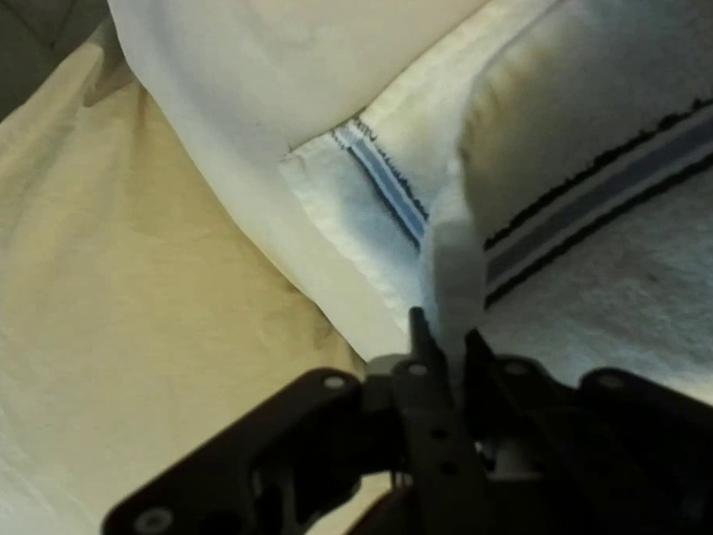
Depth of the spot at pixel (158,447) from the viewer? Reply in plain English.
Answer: In this image, the depth of the spot at pixel (158,447) is roughly 13.8 inches.
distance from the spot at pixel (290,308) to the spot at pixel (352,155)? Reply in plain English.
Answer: The spot at pixel (290,308) and the spot at pixel (352,155) are 5.9 inches apart.
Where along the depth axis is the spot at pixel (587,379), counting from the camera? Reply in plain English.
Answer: The spot at pixel (587,379) sits 4.9 inches from the camera.
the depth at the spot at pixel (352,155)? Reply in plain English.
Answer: The distance between the lens and the spot at pixel (352,155) is 8.0 inches.
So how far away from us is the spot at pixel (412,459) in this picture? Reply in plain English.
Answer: The camera's distance to the spot at pixel (412,459) comes out to 3.6 inches.
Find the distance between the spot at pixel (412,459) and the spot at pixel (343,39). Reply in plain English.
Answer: The actual distance between the spot at pixel (412,459) and the spot at pixel (343,39) is close to 5.4 inches.
